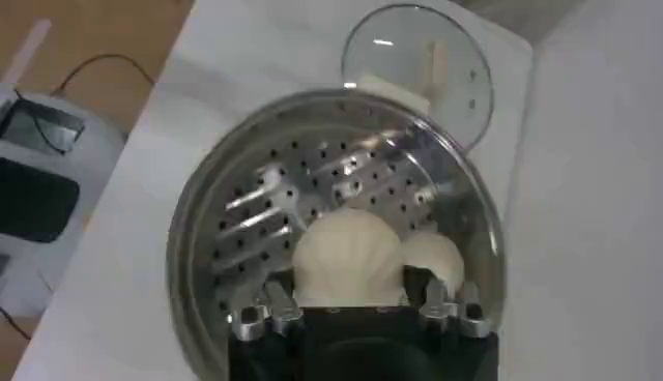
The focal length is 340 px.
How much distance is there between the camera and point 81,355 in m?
0.412

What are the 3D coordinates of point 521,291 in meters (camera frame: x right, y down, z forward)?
(0.279, 0.143, 0.498)

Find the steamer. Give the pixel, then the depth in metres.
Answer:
(202, 223), 0.318 metres

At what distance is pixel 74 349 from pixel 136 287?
0.097 meters

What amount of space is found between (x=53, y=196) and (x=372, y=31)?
33.17 inches

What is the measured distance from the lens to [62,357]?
40.7cm

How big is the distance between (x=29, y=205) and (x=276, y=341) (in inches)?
38.72

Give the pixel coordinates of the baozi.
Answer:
(346,255)

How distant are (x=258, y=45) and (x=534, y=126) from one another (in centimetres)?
49.1

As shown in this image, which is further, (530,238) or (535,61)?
(535,61)

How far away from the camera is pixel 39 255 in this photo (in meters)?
0.819

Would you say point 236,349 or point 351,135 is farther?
point 351,135

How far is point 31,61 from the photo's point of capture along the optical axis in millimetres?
1146

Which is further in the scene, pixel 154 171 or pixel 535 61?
pixel 535 61

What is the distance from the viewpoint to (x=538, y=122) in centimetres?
58.1

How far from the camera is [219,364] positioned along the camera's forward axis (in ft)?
0.911

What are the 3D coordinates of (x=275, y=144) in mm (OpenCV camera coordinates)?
(-62, -54, 358)

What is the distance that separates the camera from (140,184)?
1.520 feet

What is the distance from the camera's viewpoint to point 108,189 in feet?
1.489
